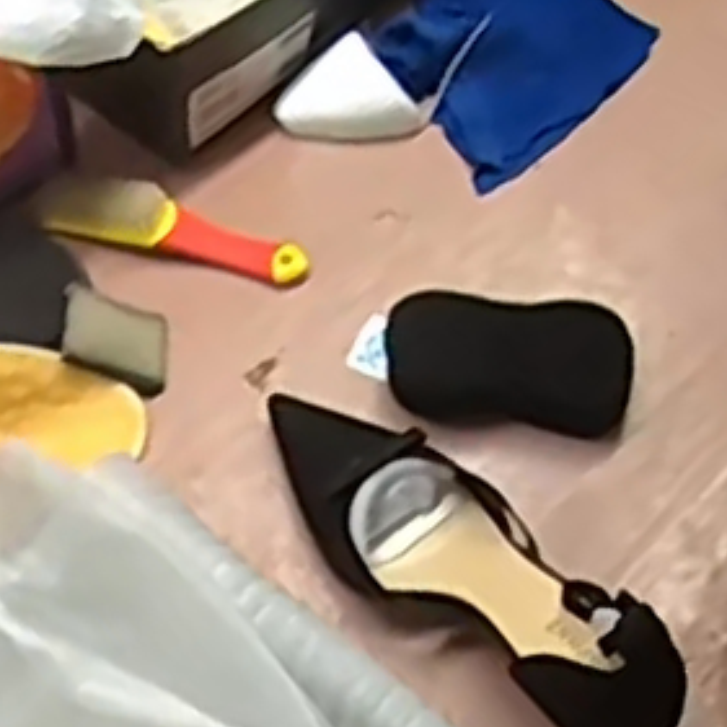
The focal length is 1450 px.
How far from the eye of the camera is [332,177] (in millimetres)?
848

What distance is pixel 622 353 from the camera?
754 millimetres

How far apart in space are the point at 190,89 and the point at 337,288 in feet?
0.47

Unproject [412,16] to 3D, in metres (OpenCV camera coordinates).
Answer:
(0.030, -0.213, 0.882)

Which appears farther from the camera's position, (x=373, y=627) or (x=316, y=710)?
(x=373, y=627)

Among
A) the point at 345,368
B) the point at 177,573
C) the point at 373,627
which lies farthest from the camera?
the point at 345,368

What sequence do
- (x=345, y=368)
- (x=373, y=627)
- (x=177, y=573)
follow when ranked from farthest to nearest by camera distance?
1. (x=345, y=368)
2. (x=373, y=627)
3. (x=177, y=573)

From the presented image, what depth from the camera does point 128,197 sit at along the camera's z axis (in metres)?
0.81

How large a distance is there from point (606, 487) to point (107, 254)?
0.976 ft

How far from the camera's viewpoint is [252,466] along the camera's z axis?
747 millimetres

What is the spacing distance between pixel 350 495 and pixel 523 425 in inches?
4.41

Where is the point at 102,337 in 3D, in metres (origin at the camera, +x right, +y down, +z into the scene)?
(-0.137, -0.014, 0.760)

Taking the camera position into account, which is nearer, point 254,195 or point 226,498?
point 226,498

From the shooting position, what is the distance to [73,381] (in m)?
0.75

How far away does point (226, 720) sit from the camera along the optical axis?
58.8 centimetres

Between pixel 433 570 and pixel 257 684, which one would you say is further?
pixel 433 570

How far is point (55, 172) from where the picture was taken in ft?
2.70

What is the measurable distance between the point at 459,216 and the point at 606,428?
0.16 m

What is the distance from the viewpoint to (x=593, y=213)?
849mm

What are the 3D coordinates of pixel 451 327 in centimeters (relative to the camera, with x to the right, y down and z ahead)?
(4.6, -1.9, 76.9)

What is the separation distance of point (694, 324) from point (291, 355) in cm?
22.3

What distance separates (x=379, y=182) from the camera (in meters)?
0.85

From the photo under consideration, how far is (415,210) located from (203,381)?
0.546 feet
